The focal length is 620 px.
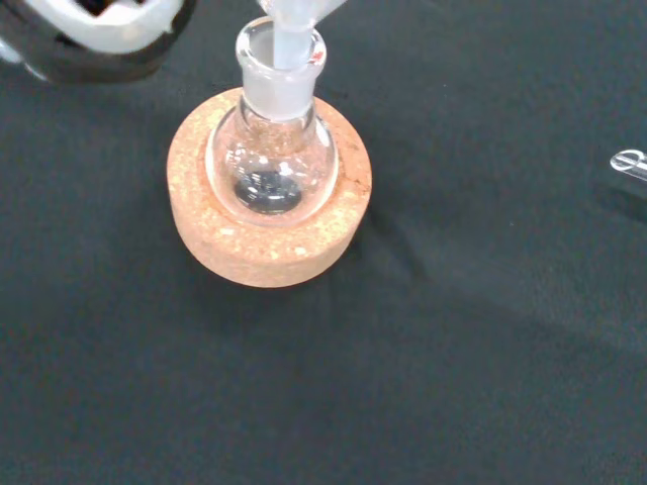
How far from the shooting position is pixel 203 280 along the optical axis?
0.806ft

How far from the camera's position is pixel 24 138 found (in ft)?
0.844

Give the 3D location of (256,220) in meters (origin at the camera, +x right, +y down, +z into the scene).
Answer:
(-0.026, -0.008, 0.228)

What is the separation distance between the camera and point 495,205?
0.283m

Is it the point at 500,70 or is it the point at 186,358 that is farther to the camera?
the point at 500,70

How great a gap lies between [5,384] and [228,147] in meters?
0.115

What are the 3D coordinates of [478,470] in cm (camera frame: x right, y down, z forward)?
(5.7, 8.5, 23.4)

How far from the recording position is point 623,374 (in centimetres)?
26.0

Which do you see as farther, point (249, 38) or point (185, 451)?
point (185, 451)

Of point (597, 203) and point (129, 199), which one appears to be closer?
point (129, 199)

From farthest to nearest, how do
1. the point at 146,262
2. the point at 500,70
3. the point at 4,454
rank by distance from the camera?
the point at 500,70, the point at 146,262, the point at 4,454

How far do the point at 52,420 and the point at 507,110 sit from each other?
24.2 centimetres

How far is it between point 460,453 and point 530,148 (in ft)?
0.489

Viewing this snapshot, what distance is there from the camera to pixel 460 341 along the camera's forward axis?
25.4 cm

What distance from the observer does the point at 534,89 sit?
0.315 m

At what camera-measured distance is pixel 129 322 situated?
0.234 meters

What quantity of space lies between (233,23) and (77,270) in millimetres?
141

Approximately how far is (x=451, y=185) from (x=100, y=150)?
154 millimetres

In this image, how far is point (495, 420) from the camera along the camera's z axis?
9.55 inches

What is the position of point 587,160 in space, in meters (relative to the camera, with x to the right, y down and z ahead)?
(0.127, -0.041, 0.302)

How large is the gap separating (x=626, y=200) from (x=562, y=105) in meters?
0.057

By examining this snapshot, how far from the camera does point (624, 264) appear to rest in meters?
0.282

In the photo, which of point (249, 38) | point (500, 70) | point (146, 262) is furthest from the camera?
point (500, 70)
